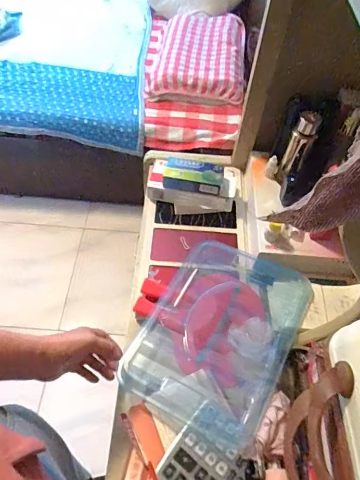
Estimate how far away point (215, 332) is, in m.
0.620
